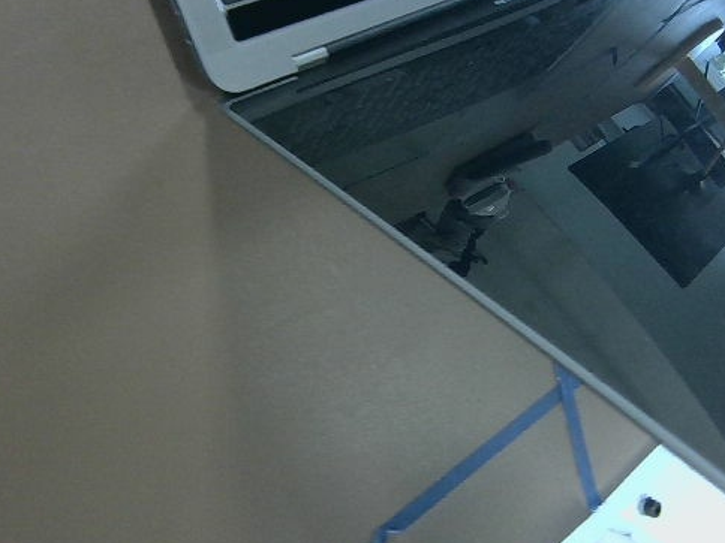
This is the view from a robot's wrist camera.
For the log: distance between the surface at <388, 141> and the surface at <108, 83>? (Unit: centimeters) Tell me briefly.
Looks like 9 cm.
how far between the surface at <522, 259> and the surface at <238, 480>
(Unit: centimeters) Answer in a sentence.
They're about 14 cm apart.
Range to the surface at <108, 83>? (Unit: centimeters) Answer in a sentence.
Its depth is about 23 cm.
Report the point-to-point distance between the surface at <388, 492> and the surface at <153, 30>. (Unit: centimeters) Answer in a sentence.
My estimate is 21 cm.
